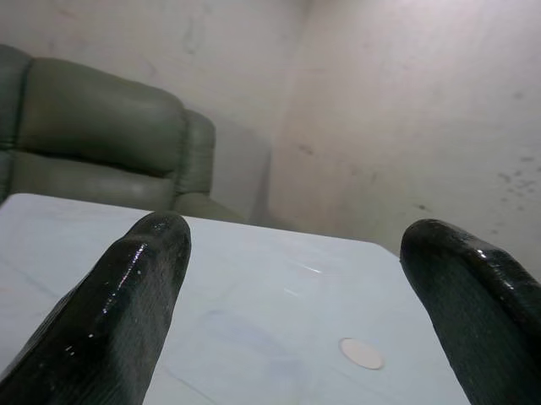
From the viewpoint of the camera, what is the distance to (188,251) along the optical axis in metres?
0.103

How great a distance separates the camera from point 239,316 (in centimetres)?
37.1

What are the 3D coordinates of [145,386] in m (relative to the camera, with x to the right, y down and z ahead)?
(-0.028, 0.040, 0.073)

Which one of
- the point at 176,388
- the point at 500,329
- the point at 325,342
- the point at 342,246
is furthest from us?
the point at 342,246

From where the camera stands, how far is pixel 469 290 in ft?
0.236

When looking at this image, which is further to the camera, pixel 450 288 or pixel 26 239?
pixel 26 239

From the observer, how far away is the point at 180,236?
0.093 metres

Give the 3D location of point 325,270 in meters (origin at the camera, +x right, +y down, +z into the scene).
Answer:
(0.083, 0.118, 0.588)

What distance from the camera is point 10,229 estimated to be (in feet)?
1.332

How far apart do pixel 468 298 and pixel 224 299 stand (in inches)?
13.89

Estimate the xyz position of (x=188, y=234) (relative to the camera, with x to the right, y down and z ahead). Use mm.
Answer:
(-26, 10, 103)

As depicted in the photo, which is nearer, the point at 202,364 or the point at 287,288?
the point at 202,364

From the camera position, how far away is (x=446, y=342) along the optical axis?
0.268 ft

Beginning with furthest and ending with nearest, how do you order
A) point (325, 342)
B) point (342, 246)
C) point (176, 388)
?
point (342, 246) → point (325, 342) → point (176, 388)

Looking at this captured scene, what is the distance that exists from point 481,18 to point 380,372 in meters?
1.002

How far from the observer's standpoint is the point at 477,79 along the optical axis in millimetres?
923

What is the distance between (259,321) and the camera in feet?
1.232

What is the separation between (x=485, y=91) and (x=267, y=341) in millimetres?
898

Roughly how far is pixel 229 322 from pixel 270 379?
0.266 feet

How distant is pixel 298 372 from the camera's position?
31.2cm

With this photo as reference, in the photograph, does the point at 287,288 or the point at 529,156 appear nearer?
the point at 287,288

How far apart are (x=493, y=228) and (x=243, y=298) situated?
0.724 metres
